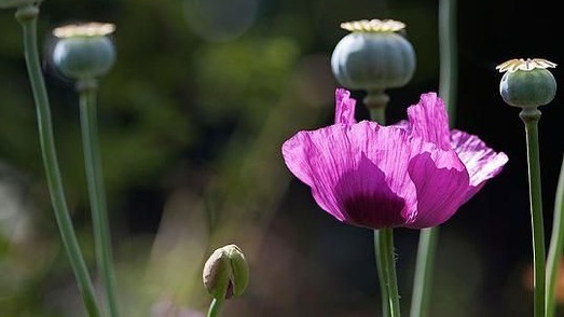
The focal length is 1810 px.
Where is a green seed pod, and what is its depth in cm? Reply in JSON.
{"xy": [373, 56], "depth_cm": 82.5}
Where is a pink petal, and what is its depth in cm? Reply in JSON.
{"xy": [357, 173], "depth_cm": 74.7}
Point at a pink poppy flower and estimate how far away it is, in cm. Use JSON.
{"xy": [390, 166], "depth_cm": 74.7}
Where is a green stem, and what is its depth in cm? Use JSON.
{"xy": [448, 37], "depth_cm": 93.8}
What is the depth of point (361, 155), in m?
0.74
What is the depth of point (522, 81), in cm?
74.7
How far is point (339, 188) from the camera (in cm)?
74.9
